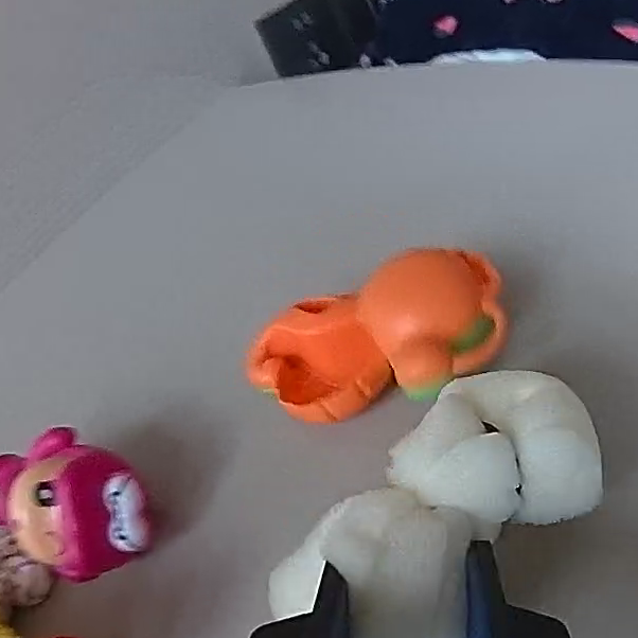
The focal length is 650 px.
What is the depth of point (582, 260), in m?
0.201
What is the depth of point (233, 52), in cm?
44.5
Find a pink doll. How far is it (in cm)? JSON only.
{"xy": [73, 507], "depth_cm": 15.5}
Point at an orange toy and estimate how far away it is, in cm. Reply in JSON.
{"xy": [426, 320], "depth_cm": 16.5}
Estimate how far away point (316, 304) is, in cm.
19.0
